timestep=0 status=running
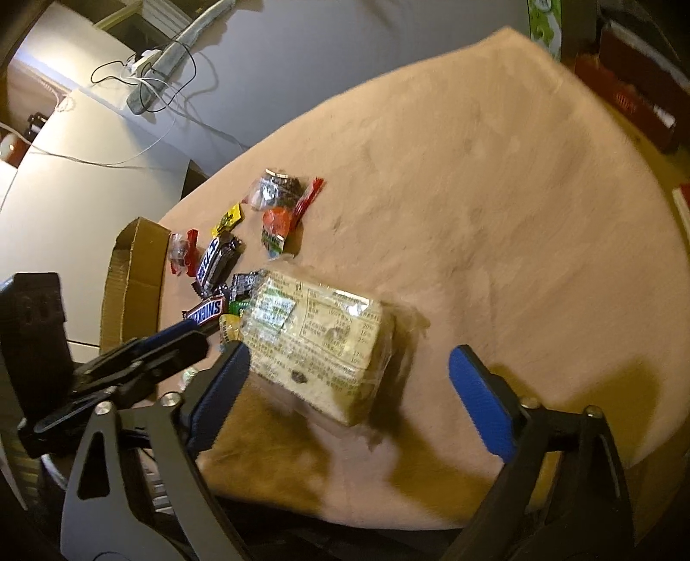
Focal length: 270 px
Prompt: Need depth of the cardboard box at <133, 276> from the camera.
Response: 28.2 cm

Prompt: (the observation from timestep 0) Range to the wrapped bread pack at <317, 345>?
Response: 14.7 cm

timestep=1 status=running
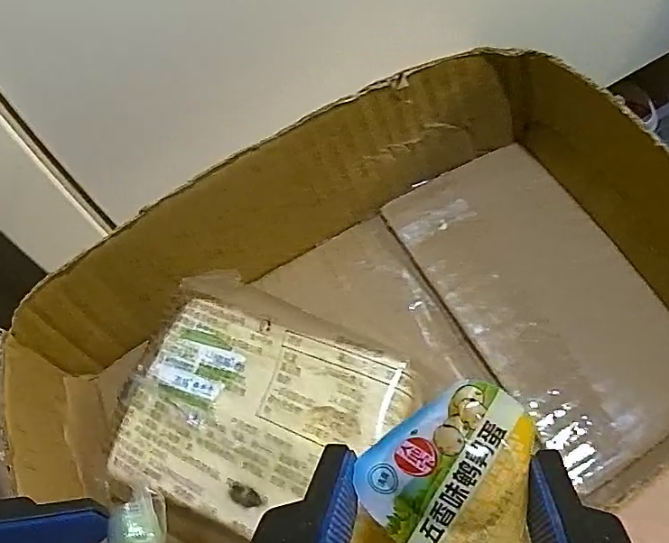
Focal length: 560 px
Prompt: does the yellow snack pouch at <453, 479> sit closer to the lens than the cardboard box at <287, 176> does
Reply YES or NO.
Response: YES

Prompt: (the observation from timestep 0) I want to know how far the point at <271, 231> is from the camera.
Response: 21.5 cm

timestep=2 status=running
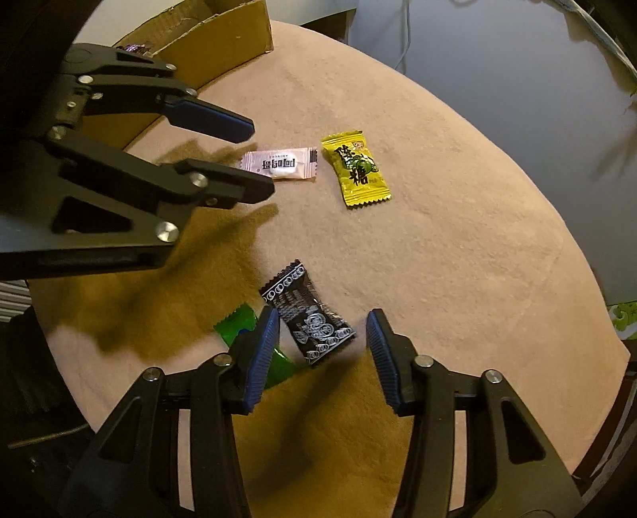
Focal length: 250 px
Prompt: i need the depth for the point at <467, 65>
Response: 35.3 cm

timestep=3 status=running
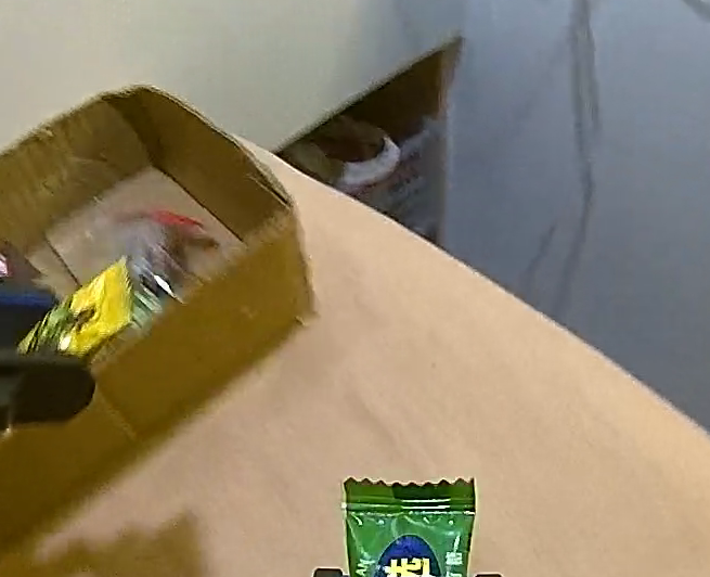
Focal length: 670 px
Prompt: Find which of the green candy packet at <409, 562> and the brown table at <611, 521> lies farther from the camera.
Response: the brown table

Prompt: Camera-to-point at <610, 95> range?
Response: 62.4 cm

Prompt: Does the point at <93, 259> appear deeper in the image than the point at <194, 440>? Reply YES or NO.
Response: YES

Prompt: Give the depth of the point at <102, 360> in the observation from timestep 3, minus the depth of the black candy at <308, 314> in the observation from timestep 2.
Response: 12.4 cm

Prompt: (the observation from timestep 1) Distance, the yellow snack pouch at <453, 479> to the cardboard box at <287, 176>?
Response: 15.7 cm

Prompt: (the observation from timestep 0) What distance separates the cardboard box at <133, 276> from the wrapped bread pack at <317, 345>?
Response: 31.5 cm

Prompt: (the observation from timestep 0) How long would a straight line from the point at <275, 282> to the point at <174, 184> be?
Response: 71.9 cm

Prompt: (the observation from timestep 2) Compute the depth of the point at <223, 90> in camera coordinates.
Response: 16.3 cm

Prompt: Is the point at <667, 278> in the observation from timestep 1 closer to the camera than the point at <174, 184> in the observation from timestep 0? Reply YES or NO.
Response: YES

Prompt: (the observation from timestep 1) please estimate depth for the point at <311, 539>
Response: 8.3 cm

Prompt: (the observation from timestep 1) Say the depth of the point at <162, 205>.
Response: 21.7 cm

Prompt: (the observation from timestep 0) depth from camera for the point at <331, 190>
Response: 21.6 cm

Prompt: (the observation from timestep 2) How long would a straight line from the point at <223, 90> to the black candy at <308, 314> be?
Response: 19.1 cm

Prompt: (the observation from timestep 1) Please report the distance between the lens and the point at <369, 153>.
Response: 23.8 cm

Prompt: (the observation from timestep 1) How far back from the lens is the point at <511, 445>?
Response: 10.4 cm

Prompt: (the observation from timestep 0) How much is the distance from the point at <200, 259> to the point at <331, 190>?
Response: 18.4 cm

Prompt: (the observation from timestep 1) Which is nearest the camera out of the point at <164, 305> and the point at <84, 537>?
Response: the point at <84, 537>

